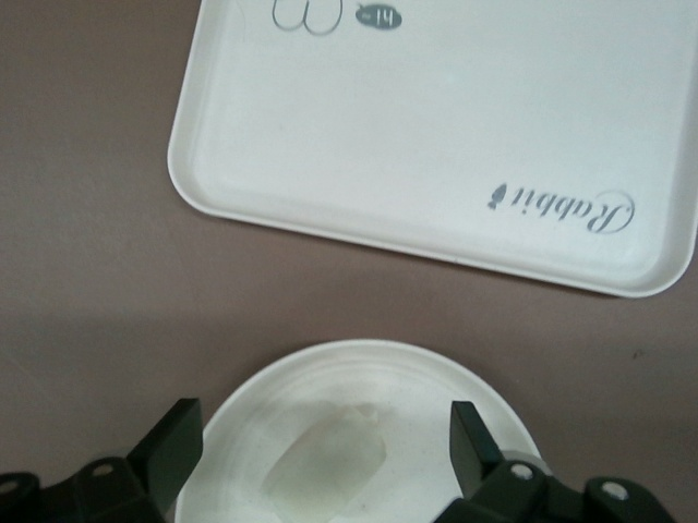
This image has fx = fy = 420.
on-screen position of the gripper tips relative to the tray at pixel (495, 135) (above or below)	below
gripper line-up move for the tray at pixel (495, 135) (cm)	right 9 / up 13
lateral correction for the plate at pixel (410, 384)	right
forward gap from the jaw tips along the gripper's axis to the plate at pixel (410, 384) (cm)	7
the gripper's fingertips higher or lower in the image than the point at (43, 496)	higher
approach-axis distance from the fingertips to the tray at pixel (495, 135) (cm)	9
